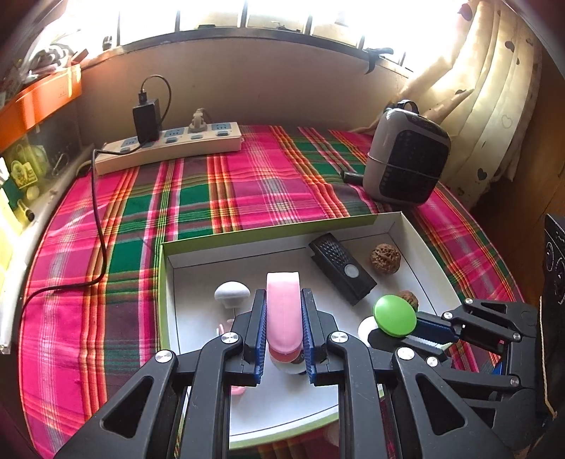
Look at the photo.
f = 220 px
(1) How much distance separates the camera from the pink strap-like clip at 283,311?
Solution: 10.2 cm
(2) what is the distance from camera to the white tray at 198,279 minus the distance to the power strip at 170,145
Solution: -10.3 cm
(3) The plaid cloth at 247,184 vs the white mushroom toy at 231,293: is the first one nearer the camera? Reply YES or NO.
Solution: NO
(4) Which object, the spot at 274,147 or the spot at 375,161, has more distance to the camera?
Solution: The spot at 274,147
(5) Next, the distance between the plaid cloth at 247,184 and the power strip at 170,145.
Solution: 14.5 cm
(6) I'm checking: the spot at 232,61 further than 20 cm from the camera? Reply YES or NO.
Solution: YES
